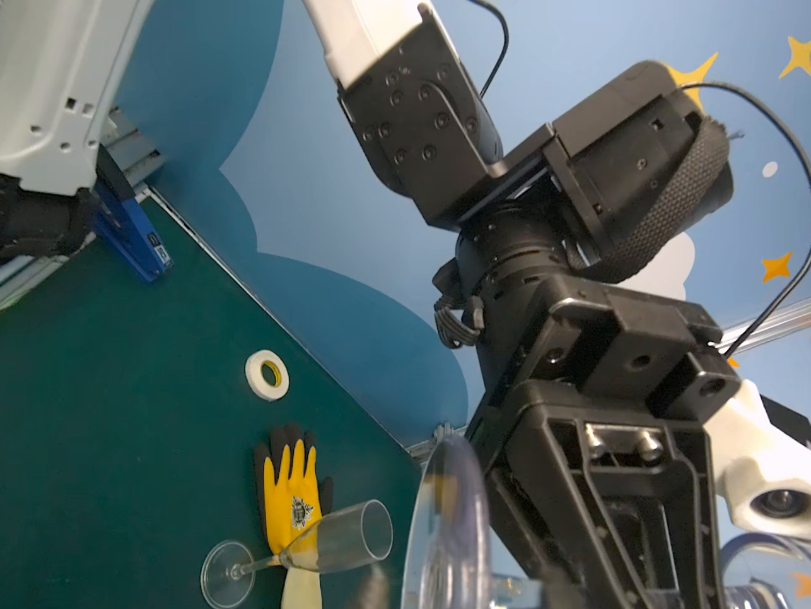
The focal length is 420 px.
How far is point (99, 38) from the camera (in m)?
0.278
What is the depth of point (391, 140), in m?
0.209
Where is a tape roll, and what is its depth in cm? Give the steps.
Location: (263, 358)
Edges: (256, 352), (279, 398)
Size in pixels = √((279 − 256)² + (398 − 352)²) = 51 px
Actual size ≈ 7.7 cm
Depth = focal length × actual size / size in pixels = 420 × 7.7 / 51 = 63.4 cm
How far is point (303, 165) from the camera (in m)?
0.620
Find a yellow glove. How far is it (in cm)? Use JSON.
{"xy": [293, 498], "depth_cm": 60.1}
